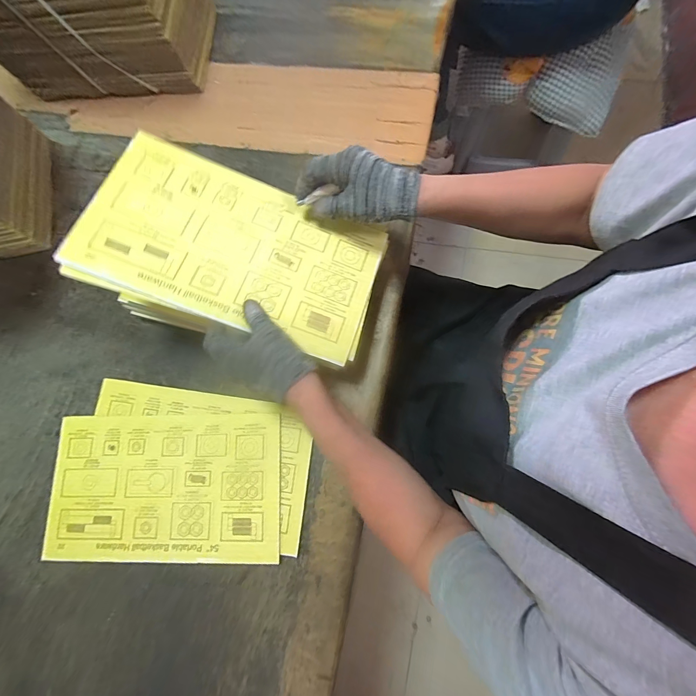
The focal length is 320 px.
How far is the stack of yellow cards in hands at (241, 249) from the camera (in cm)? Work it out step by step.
Opposite edges: (85, 207), (369, 303)
True span ≈ 34.6 cm
Span in the image = √((369 - 85)² + (303 - 207)²) = 300 px
Depth = focal length × true span / span in the image = 320 × 34.6 / 300 = 36.9 cm
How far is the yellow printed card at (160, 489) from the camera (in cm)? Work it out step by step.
Opposite edges: (51, 492), (280, 492)
True span ≈ 29.5 cm
Span in the image = 280 - 51 = 229 px
Depth = focal length × true span / span in the image = 320 × 29.5 / 229 = 41.2 cm
